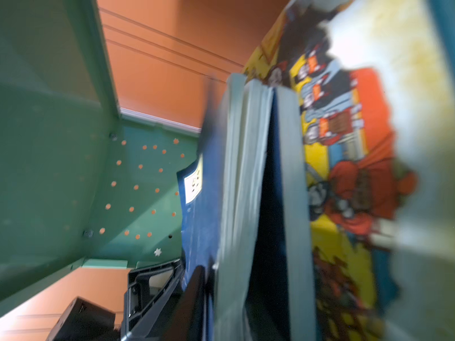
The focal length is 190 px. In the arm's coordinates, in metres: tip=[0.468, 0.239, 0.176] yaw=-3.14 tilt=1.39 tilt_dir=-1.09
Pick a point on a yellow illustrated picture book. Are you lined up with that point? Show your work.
Yellow illustrated picture book: at (337, 183)
Going straight down, the gripper lands at: (221, 275)
Offset right in the picture: about 0.057 m
Offset up in the picture: about 0.025 m
Picture right, in the arm's axes = (cos(yaw), sin(yaw)) = (cos(-3.14), sin(-3.14)) = (-1.000, -0.002)
Picture up, in the arm's axes = (-sin(yaw), cos(yaw)) = (0.002, -1.000)
Move = offset right * picture right + offset up * picture up = 0.057 * (-1.000, -0.002) + 0.025 * (0.002, -1.000) = (-0.057, -0.025) m
Target = tip + move = (0.468, 0.239) + (-0.057, -0.025) = (0.411, 0.214) m
Distance to move = sqrt((-0.057)^2 + (-0.025)^2) = 0.062 m
Lined up (within 0.02 m)? 0.062 >= 0.02, so no
